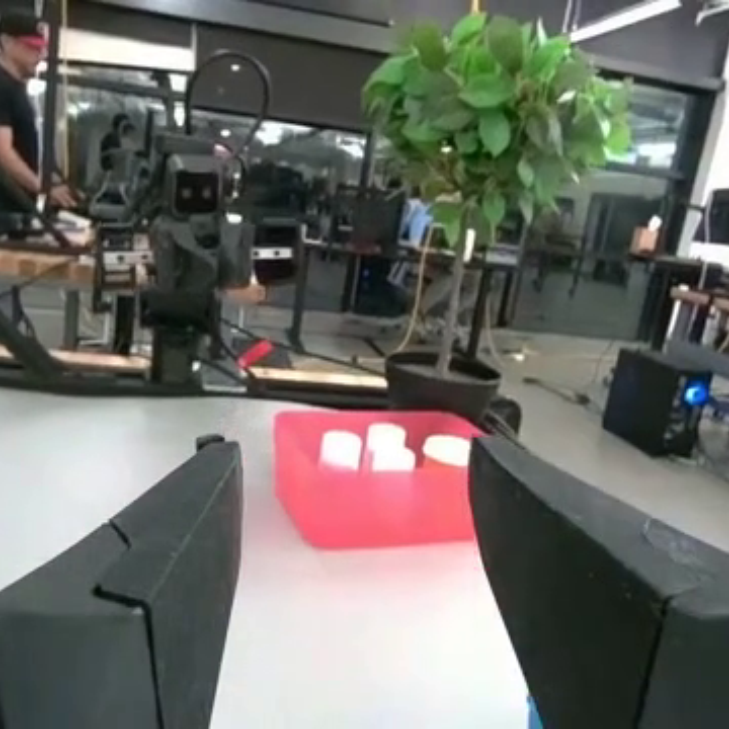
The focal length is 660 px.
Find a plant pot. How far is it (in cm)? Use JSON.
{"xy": [458, 393], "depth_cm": 61.3}
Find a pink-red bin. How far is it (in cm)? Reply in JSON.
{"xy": [359, 509], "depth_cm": 47.4}
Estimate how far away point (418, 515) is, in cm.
49.1
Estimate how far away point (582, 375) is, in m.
4.646
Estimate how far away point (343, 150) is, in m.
4.315
